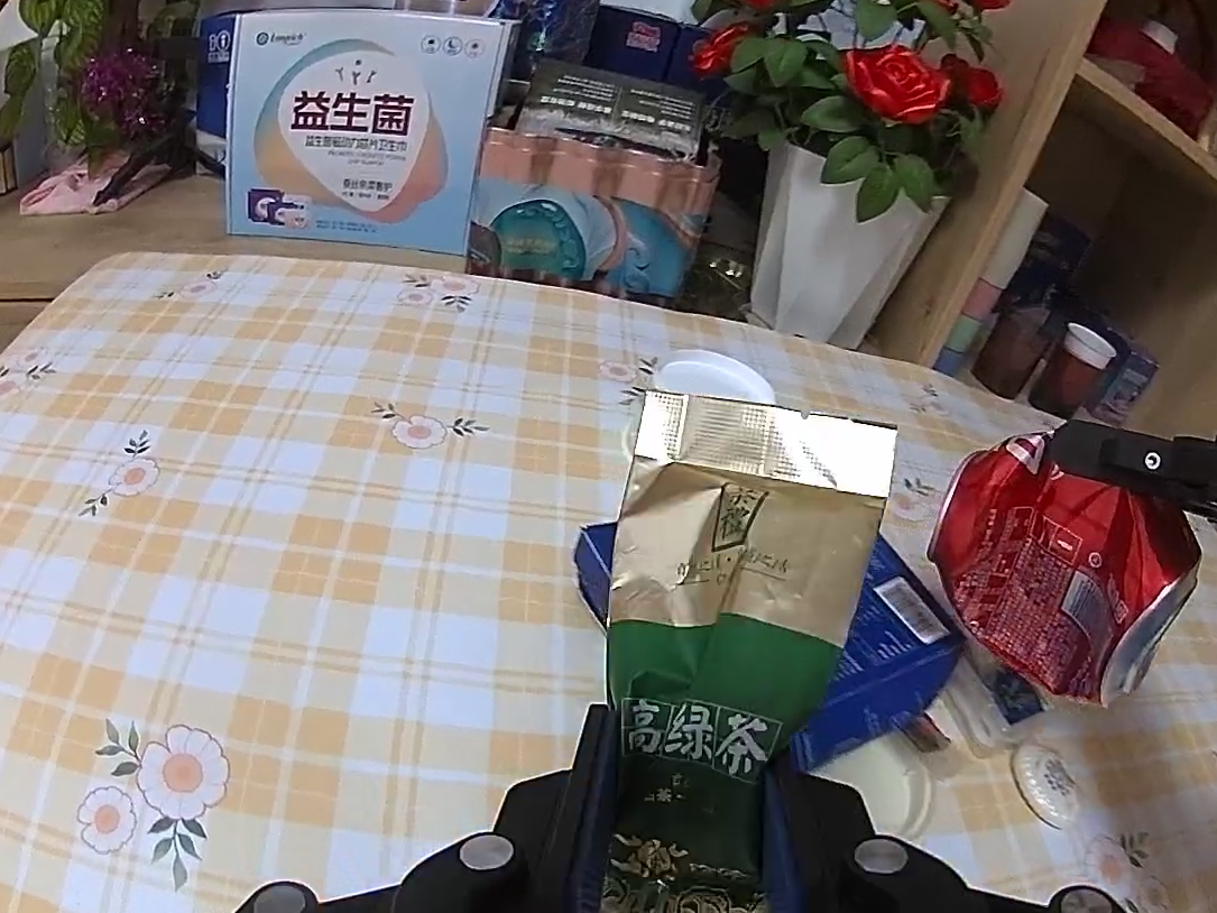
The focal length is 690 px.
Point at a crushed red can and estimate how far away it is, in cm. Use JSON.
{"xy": [1067, 577], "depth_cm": 21.9}
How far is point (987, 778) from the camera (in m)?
0.308
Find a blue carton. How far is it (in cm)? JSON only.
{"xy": [905, 643], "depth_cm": 29.8}
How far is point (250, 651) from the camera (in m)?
0.246
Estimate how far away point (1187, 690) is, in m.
0.408
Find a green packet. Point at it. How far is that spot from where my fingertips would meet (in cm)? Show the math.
Where the fingertips would meet: at (678, 726), depth ≈ 13.1 cm
Green packet: at (749, 522), depth ≈ 8.8 cm
Ahead = object depth - fingertip depth = 8.8 - 13.1 = -4.3 cm
Right of the fingertips ≈ 0.9 cm
Down from the fingertips ≈ -3.8 cm
Straight-line distance = √(ahead² + right² + down²) = √((-4.3)² + 0.9² + (-3.8)²) = 5.8 cm
